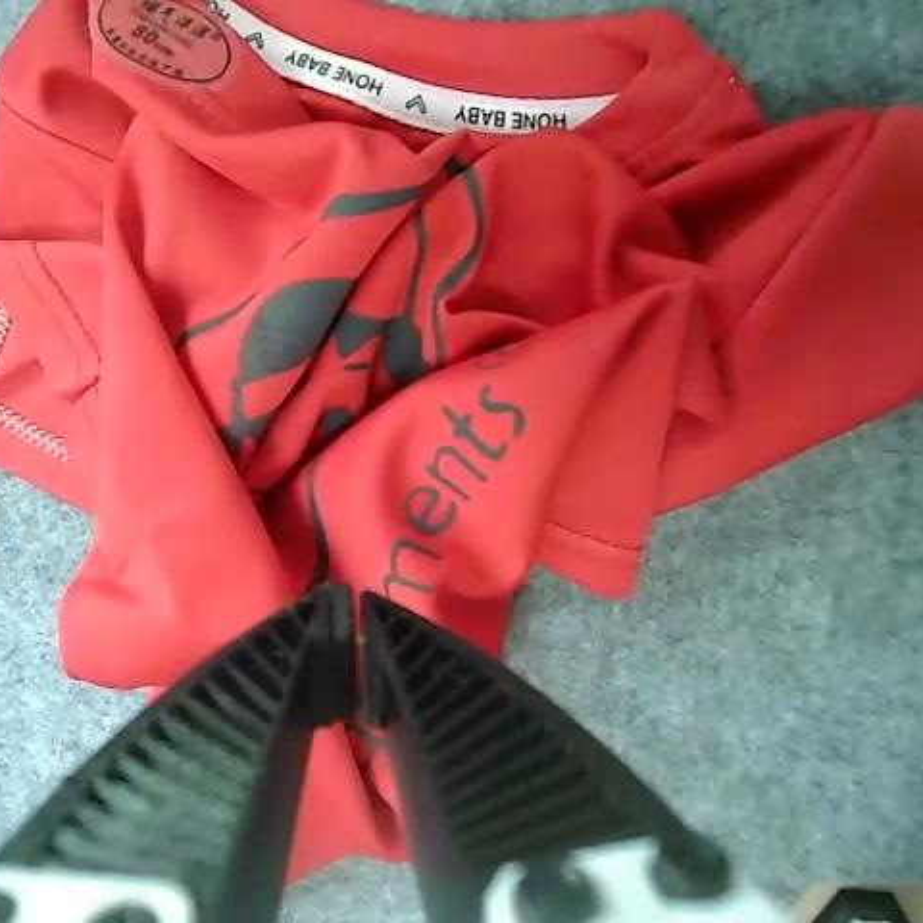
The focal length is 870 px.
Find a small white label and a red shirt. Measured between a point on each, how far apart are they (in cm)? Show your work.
Small white label: at (441, 110), depth ≈ 20.2 cm
Red shirt: at (399, 302), depth ≈ 20.2 cm
Difference across the image ≈ 4.5 cm
Depth difference = 20.2 - 20.2 = 0.0 cm
Distance = sqrt(difference across the image^2 + depth difference^2) = sqrt(4.5^2 + 0.0^2) = 4.5 cm
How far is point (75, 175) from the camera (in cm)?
21.8
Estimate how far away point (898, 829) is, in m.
0.225
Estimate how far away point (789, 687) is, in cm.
22.4
